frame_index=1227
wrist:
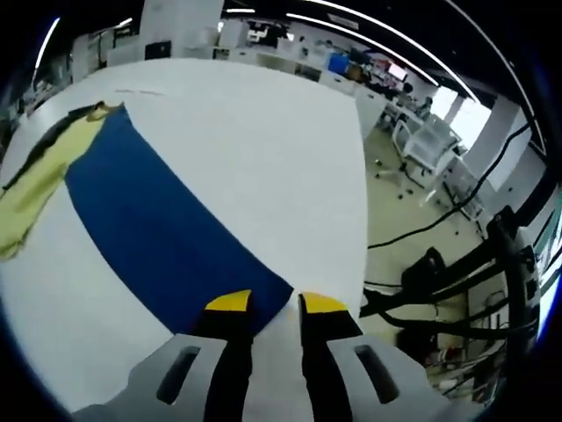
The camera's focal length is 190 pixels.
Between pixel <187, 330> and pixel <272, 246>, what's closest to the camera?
pixel <187, 330>
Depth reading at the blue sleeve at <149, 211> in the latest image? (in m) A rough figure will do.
0.14 m
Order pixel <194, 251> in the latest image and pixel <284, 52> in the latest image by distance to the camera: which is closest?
pixel <194, 251> in the latest image
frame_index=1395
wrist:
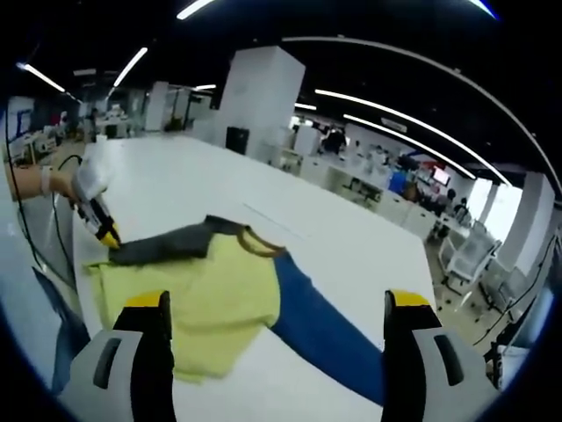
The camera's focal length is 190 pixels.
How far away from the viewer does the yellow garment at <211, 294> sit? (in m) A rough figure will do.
0.29 m
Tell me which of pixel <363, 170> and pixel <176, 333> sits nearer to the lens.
pixel <176, 333>
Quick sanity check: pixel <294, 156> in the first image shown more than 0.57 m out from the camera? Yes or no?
no
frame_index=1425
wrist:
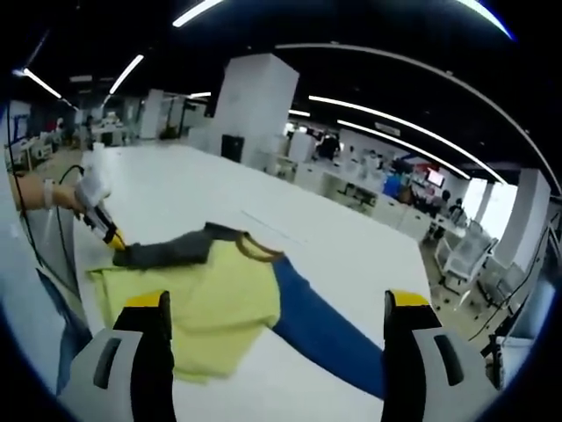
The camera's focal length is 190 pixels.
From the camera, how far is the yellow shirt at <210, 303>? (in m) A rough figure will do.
0.29 m
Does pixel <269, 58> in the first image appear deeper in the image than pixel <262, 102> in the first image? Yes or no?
yes
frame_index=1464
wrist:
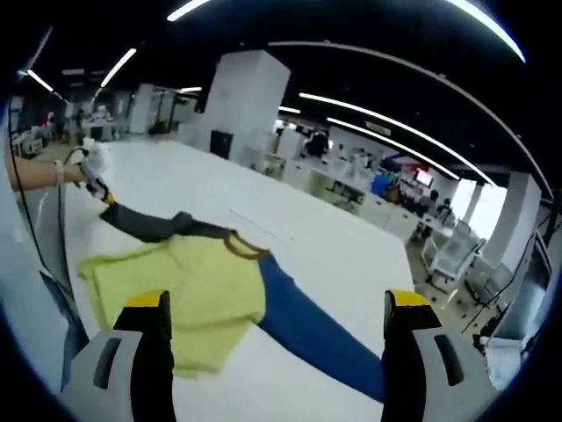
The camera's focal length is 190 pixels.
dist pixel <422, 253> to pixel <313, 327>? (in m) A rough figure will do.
2.06 m
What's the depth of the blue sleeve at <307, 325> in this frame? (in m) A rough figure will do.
0.31 m
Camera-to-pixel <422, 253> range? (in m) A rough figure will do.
1.61 m
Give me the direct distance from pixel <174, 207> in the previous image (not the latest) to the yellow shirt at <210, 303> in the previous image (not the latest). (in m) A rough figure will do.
0.40 m
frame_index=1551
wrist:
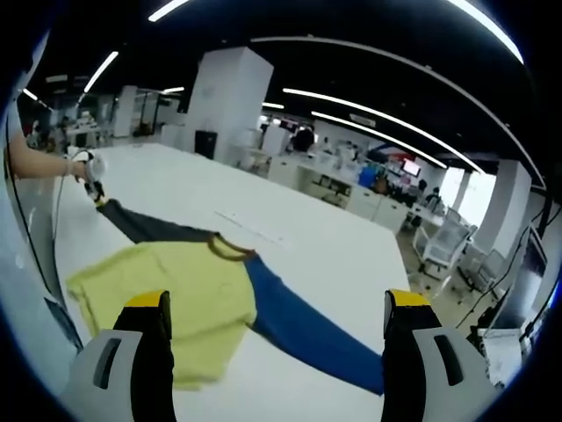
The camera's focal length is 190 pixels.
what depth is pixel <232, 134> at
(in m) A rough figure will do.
2.96 m
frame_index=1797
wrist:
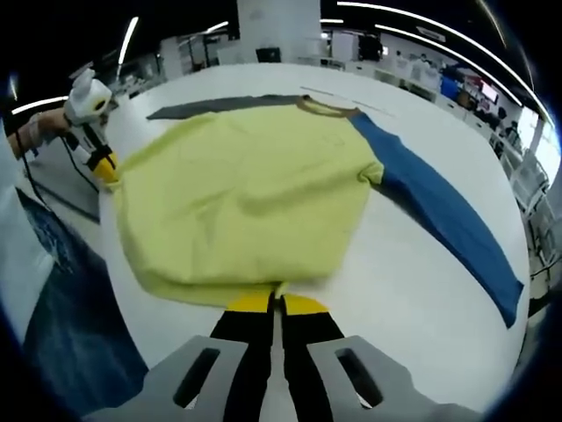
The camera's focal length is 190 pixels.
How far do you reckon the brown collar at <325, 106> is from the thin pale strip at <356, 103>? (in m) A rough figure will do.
0.12 m
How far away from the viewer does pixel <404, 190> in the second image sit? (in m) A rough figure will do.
1.95 m
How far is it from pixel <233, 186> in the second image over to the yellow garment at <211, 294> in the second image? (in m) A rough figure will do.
0.56 m
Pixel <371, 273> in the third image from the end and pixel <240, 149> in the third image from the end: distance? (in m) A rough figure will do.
2.94 m
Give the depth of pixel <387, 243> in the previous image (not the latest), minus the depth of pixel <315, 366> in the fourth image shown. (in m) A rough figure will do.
0.55 m
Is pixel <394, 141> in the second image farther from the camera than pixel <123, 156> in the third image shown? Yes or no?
yes
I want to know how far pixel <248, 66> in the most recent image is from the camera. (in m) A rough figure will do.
0.99 m
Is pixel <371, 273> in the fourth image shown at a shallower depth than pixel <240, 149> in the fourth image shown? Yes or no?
yes
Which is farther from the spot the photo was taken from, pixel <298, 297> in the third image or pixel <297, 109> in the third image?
pixel <297, 109> in the third image
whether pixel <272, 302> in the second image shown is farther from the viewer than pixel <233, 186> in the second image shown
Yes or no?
no
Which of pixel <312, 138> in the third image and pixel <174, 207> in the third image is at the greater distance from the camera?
pixel <312, 138> in the third image
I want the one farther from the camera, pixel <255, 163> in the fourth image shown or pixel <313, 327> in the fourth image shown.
pixel <255, 163> in the fourth image shown
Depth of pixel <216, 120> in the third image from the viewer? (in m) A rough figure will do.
3.14 m
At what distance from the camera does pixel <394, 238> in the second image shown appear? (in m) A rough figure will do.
0.72 m
